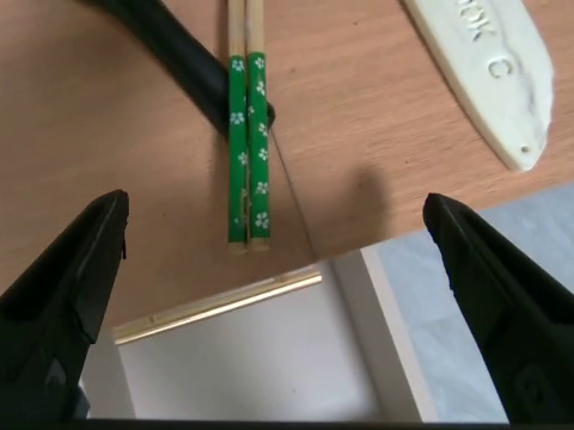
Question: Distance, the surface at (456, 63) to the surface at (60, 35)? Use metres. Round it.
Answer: It's about 0.19 m.

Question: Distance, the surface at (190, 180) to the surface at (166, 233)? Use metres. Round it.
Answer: It's about 0.03 m.

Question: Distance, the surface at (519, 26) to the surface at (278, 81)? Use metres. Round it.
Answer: It's about 0.12 m.

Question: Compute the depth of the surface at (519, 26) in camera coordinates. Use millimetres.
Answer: The surface at (519, 26) sits about 204 mm away.

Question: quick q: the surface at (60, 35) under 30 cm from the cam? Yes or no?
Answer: Yes

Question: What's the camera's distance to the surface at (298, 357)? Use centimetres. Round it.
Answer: The camera is 56 cm from the surface at (298, 357).

